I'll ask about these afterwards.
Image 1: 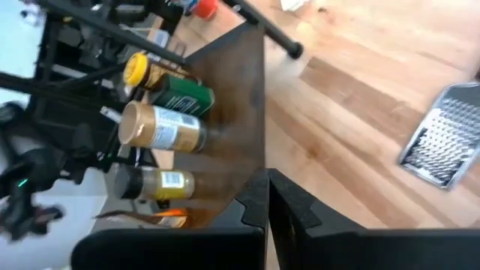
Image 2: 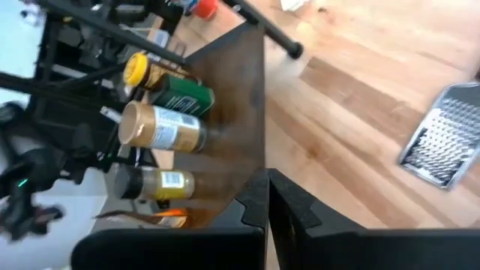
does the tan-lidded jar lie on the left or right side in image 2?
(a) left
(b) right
(a) left
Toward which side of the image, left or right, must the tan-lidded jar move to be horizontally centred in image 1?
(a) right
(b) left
(a) right
